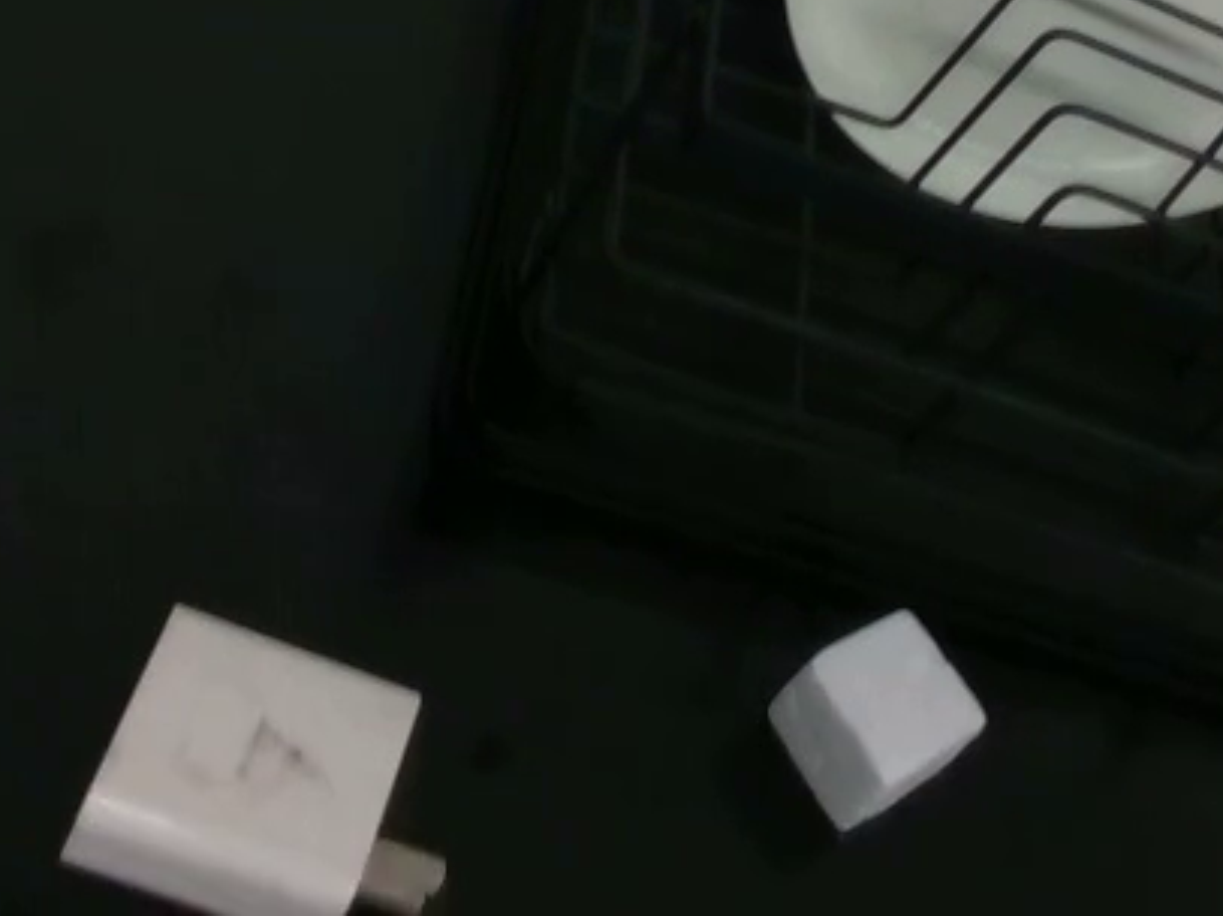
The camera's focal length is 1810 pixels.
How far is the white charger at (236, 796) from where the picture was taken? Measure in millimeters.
353

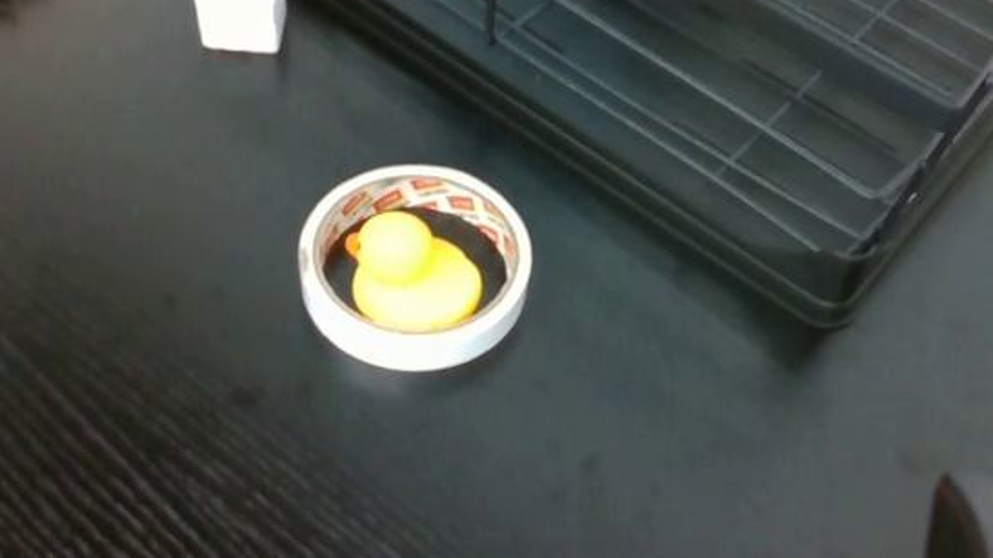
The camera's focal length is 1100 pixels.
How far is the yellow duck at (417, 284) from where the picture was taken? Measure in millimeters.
433

